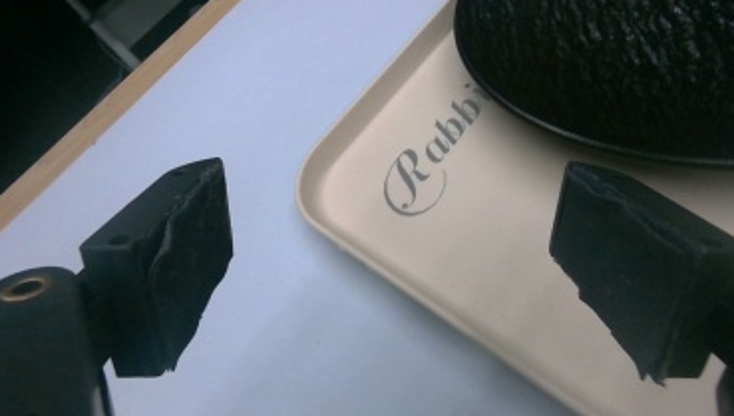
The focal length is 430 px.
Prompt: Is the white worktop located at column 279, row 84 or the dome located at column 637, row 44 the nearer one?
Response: The dome

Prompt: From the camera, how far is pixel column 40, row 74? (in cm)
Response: 134.3cm

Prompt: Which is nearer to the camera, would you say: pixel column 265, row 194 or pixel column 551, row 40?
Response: Pixel column 551, row 40

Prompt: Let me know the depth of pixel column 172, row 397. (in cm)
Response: 18.7cm

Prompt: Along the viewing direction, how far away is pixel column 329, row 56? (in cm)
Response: 28.9cm

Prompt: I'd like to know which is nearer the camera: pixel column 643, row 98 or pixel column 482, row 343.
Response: Pixel column 482, row 343

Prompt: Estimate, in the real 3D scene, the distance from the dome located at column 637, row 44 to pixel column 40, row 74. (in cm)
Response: 167.0cm

